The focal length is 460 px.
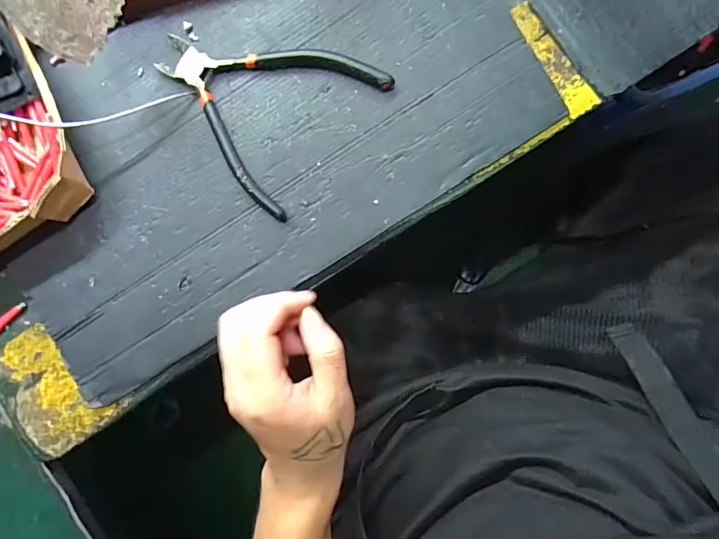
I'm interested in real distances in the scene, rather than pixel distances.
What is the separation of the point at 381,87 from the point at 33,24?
0.715ft

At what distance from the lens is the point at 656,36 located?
1.122 feet

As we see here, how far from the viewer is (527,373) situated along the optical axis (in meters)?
0.424

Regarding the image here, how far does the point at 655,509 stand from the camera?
0.328 metres

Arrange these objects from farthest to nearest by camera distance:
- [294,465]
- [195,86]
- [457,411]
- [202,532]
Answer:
[202,532]
[457,411]
[195,86]
[294,465]

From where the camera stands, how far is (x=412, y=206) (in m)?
0.338

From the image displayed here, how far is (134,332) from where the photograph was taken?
332mm

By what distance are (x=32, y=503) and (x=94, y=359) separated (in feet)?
0.419

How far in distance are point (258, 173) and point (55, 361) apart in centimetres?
21.3

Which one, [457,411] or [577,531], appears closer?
[577,531]

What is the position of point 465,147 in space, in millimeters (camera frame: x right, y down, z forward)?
(72, -86, 334)

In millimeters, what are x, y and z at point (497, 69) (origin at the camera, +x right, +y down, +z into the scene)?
(95, -140, 336)

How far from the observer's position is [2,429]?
33.4 centimetres

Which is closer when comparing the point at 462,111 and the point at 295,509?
the point at 295,509

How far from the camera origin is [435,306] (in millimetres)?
501

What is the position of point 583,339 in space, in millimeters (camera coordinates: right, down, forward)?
(200, 63, 442)

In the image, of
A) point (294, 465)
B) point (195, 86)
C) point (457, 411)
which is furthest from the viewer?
point (457, 411)

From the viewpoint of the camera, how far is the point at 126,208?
1.091 feet

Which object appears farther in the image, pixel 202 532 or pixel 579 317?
pixel 202 532

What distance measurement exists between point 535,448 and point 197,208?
305 millimetres

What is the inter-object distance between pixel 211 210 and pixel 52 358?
0.169 metres

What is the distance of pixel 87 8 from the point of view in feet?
0.904

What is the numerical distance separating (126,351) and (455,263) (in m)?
0.748
